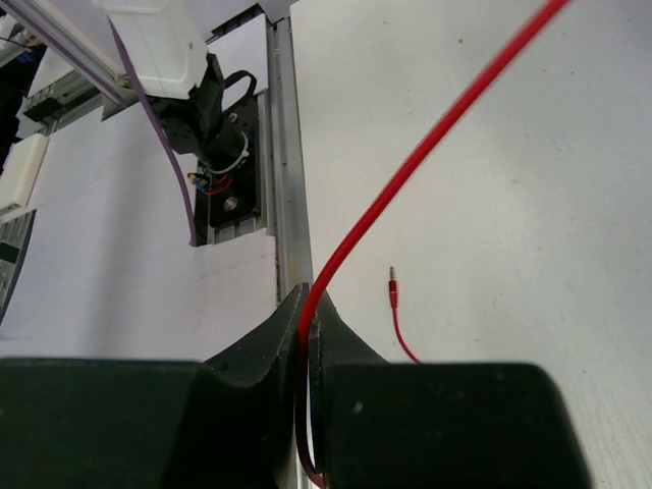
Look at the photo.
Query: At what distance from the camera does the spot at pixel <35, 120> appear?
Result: About 87.5cm
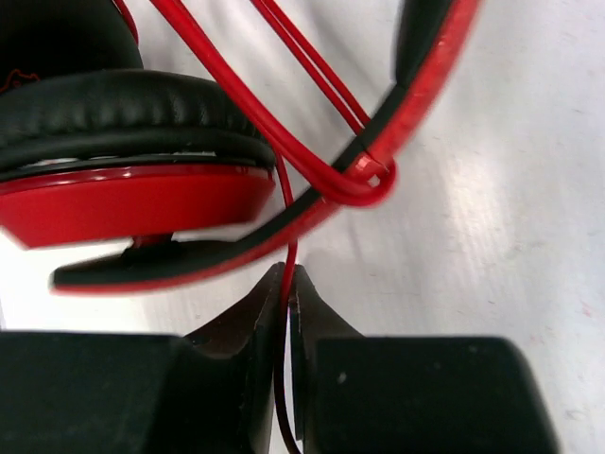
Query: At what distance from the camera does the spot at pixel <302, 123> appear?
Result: About 16.5cm
